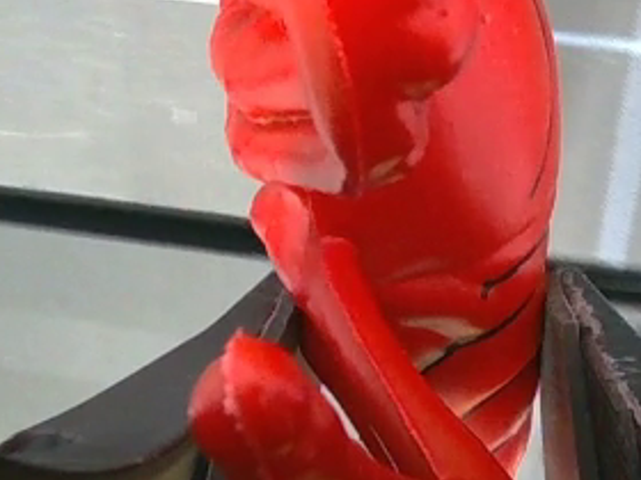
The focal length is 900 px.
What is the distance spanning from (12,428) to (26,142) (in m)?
0.124

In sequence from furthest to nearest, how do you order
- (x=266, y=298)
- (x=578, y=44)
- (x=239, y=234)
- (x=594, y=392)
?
1. (x=239, y=234)
2. (x=578, y=44)
3. (x=266, y=298)
4. (x=594, y=392)

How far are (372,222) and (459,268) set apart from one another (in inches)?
0.59

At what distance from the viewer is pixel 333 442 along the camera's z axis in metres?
0.088

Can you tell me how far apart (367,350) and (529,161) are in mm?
32

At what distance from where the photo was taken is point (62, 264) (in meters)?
0.325

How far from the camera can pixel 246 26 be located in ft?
0.361

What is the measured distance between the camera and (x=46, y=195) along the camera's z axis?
31.5cm

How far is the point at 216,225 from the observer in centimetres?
30.3

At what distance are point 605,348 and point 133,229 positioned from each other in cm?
23.0

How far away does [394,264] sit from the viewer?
115mm

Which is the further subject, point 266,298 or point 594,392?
point 266,298

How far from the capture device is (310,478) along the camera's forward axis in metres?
0.086

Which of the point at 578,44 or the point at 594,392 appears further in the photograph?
the point at 578,44

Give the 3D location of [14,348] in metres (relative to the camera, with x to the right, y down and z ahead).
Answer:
(-0.110, 0.039, 0.350)

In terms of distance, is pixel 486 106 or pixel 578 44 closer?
pixel 486 106

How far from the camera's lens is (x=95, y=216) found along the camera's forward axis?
314 millimetres

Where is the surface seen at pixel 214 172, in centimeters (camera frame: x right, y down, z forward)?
(-3.3, -2.2, 29.3)

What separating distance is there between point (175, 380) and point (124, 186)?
0.709 ft

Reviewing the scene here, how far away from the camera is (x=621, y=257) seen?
27.0cm

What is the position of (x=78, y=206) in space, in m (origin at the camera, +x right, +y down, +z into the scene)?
(-0.080, -0.012, 0.314)

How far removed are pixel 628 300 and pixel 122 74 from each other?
0.174m

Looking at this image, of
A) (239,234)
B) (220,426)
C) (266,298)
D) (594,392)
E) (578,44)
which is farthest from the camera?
(239,234)
